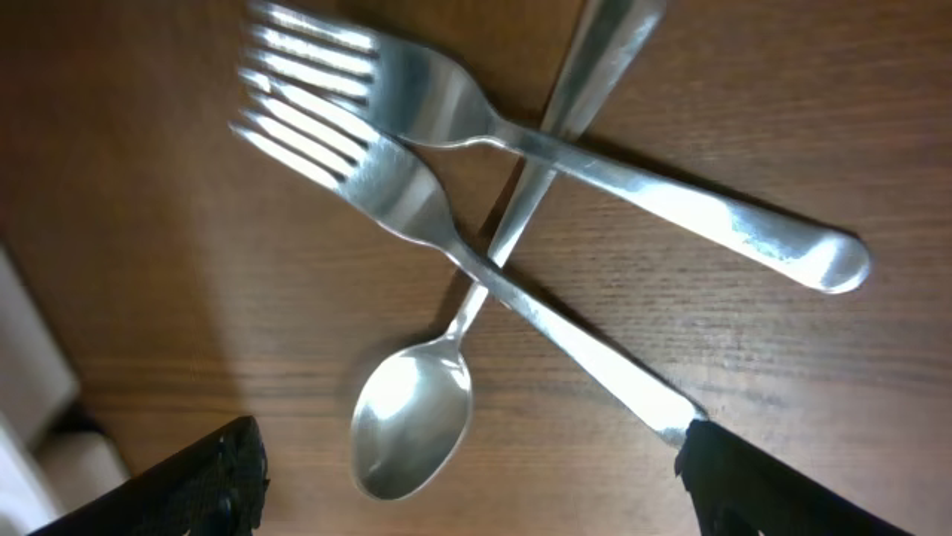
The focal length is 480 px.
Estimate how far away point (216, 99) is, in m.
0.149
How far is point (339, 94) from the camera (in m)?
0.145
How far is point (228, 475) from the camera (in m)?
0.081
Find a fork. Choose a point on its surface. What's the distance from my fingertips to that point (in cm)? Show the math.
Where the fingertips would meet: pixel (470, 443), depth ≈ 9.5 cm
Fork: pixel (397, 84), depth ≈ 14.2 cm
Ahead = object depth - fingertip depth = 14.2 - 9.5 = 4.7 cm
Right of the fingertips ≈ -2.1 cm
Down from the fingertips ≈ -8.8 cm
Straight-line distance = √(ahead² + right² + down²) = √(4.7² + (-2.1)² + (-8.8)²) = 10.2 cm
